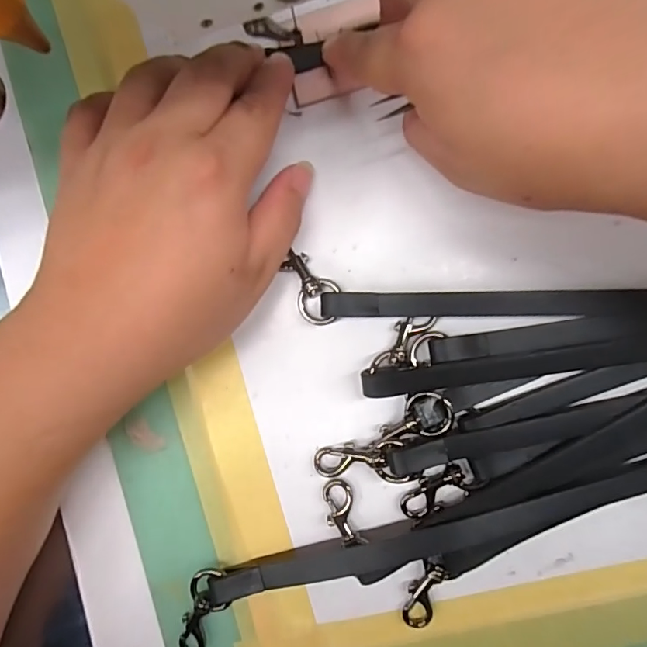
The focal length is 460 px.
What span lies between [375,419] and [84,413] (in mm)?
133

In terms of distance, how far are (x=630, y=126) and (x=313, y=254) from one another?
0.142 metres

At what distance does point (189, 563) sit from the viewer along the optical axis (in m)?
0.241

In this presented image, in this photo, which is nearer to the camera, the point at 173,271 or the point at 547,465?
the point at 173,271

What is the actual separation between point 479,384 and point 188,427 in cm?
15.1

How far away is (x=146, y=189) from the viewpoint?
0.173m

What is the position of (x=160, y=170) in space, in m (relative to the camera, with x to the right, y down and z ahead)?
(-0.060, -0.057, 0.171)

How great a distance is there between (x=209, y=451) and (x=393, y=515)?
0.101 metres

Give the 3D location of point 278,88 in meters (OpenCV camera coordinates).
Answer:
(-0.021, -0.107, 0.211)

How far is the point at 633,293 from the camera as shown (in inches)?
8.79

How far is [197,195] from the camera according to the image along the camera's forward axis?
174 mm

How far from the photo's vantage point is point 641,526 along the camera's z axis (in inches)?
9.04

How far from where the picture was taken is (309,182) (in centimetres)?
22.9

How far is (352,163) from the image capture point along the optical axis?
0.777 ft

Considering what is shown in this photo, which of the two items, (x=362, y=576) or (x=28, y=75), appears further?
(x=28, y=75)

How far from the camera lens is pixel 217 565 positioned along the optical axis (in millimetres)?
240

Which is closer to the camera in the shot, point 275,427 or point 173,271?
point 173,271

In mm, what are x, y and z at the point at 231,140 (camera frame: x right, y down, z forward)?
(-37, -73, 186)

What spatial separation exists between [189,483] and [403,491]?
11.3 cm

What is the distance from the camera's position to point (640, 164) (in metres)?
0.135

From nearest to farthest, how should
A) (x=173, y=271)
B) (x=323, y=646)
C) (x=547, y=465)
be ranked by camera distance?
1. (x=173, y=271)
2. (x=547, y=465)
3. (x=323, y=646)

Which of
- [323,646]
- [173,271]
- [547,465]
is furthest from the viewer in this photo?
[323,646]

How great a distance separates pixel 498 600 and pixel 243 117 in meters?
0.261
